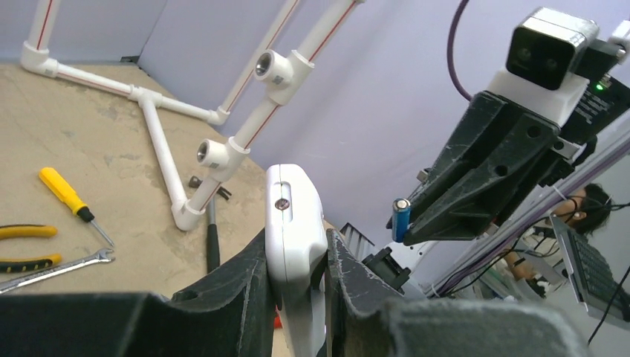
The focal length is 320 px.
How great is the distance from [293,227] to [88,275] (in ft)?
1.276

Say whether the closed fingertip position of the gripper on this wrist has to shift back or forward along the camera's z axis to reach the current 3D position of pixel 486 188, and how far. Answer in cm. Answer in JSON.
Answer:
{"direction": "forward", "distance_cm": 6.9}

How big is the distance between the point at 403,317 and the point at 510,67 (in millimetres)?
256

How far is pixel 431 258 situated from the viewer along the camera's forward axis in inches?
34.80

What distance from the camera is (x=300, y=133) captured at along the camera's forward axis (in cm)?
83.8

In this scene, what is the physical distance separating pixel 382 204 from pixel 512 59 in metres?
0.645

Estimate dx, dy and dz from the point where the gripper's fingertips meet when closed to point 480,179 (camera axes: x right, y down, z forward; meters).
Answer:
(0.118, -0.025, 0.070)

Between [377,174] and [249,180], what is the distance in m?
0.325

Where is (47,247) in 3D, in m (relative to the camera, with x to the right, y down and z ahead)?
(-0.319, 0.077, 0.369)

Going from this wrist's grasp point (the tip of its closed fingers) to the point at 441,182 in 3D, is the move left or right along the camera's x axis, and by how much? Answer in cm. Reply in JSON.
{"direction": "right", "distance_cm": 9.5}

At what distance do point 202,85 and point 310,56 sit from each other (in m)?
0.578

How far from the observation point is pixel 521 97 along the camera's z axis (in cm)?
23.4

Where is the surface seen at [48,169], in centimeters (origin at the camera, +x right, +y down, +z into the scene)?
(-36.6, -1.6, 42.5)

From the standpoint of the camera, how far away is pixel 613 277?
28.57 inches

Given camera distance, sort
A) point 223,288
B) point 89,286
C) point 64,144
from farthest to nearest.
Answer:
point 64,144
point 89,286
point 223,288

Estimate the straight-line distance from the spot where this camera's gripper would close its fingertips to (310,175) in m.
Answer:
0.725

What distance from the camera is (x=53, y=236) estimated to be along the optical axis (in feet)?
1.252

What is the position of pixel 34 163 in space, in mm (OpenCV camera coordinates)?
(-395, -24, 437)

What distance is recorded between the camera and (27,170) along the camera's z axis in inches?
16.66

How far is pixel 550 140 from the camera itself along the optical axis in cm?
21.0

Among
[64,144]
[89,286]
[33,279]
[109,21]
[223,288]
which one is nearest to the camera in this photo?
[223,288]

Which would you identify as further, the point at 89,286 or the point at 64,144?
the point at 64,144

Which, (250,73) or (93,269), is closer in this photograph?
(93,269)

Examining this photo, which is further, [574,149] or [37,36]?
[37,36]

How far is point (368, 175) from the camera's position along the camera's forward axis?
0.835 meters

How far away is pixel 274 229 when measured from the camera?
0.106 meters

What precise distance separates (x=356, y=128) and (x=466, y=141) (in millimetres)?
580
